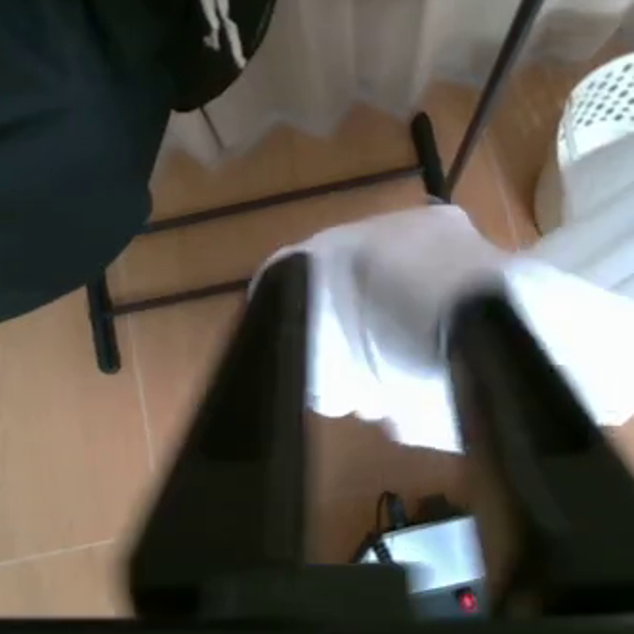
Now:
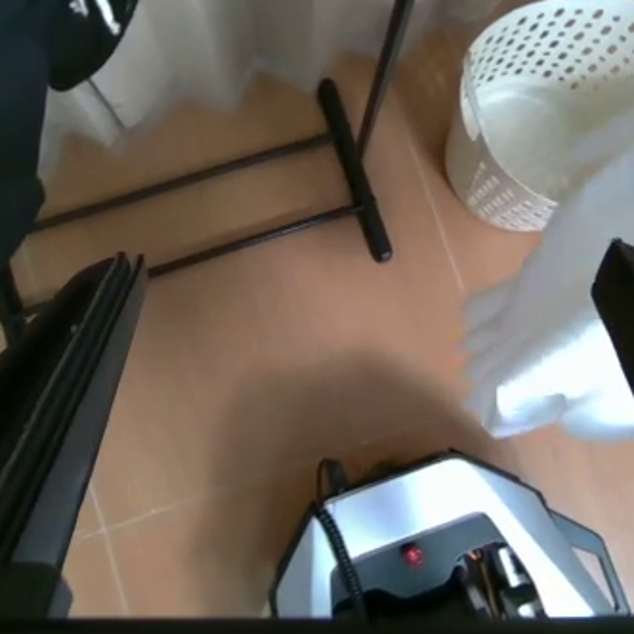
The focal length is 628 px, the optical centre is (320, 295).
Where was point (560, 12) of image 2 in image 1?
out of view
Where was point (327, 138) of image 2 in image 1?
[416, 170]
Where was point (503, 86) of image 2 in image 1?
[602, 131]
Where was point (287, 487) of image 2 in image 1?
[344, 514]
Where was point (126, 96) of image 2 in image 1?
[231, 121]
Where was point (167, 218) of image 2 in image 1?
[254, 236]
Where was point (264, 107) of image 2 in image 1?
[358, 137]
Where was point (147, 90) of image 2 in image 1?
[249, 113]
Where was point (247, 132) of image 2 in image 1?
[339, 160]
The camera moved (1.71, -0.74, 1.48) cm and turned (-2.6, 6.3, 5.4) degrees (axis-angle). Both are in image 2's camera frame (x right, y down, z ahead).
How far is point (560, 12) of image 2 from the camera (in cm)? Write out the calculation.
Same point in image 1: out of view, so can't triangulate
Estimated depth ≈ 111.2 cm
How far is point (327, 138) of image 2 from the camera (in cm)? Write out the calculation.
Same point in image 1: (416, 170)
Lens distortion: small
Corrected for the turn = (416, 170) rotated by (2.6, -6.3, -5.4) degrees = (333, 136)
Disparity in x = 333 − 327 = 6 px, too small to triangulate
Estimated depth ≈ 134.7 cm
